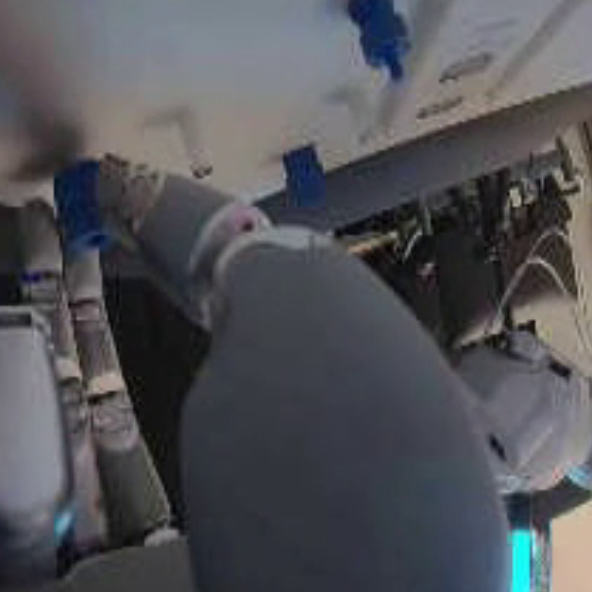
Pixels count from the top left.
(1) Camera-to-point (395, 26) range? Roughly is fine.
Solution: approximately 4 in
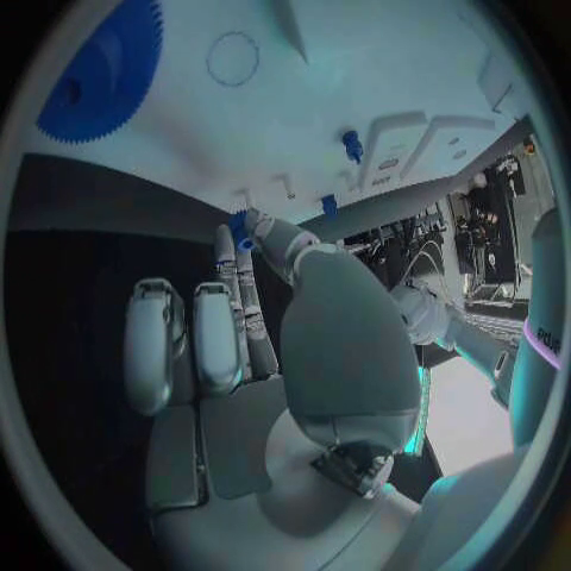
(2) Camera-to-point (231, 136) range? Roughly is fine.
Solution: approximately 3 in
